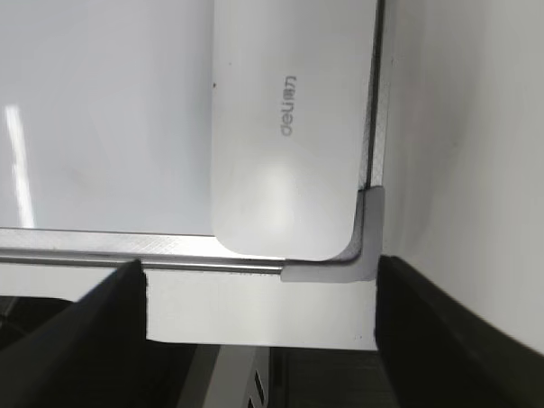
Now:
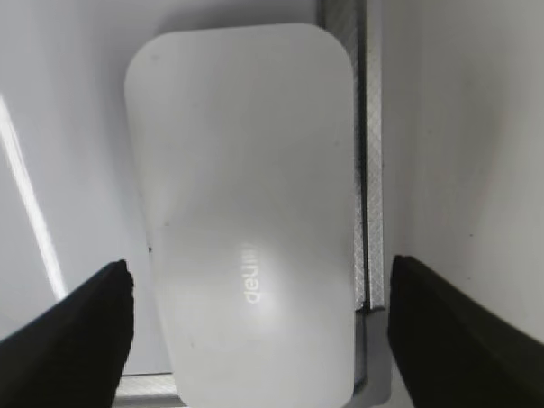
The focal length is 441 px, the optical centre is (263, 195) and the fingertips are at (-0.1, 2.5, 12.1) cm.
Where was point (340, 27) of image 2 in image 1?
out of view
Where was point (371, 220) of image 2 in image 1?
[379, 110]
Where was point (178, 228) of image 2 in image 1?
[238, 66]
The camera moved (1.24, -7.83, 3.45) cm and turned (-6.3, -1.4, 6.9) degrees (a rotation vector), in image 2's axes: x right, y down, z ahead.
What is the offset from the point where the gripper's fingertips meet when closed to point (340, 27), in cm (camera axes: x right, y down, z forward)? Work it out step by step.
Match in image 1: out of view, so can't triangulate
Depth ≈ 14.2 cm
Right of the camera = (x − centre x) × depth / focal length = (340 − 263) × 14.2 / 441 = 2.5 cm
Down from the camera = (y − centre y) × depth / focal length = (27 − 195) × 14.2 / 441 = -5.4 cm
Offset = (right, down, depth) − fingertips = (2.5, -5.4, 14.2) − (-0.1, 2.5, 12.1) = (2.6, -7.9, 2.1) cm
Would the fingertips close on that exact spot? no
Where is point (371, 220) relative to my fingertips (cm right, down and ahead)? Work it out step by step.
Match in image 1: (379, 110)
Lens distortion: small
Without the rotation = (379, 110) rotated by (6.3, 1.4, -6.9) degrees = (380, 43)
Shift in y = 43 − 220 = -177 px
Pixels from centre = 43 − 195 = -152 px
Depth = (focal length × move down − pixels from centre × move ahead) / shift = (441 × (-7.83) − (-152) × 3.45) / (-177) = (-3453.03 − (-524.4)) / (-177) = -2928.63 / (-177) = 16.5 cm
Right of the camera = (x − centre x) × depth / focal length = (371 − 263) × 16.5 / 441 = 4.0 cm
Down from the camera = (y − centre y) × depth / focal length = (220 − 195) × 16.5 / 441 = 0.9 cm
Offset = (right, down, depth) − fingertips = (4.0, 0.9, 16.5) − (-0.1, 2.5, 12.1) = (4.1, -1.6, 4.4) cm
Would the fingertips close on that exact spot? no
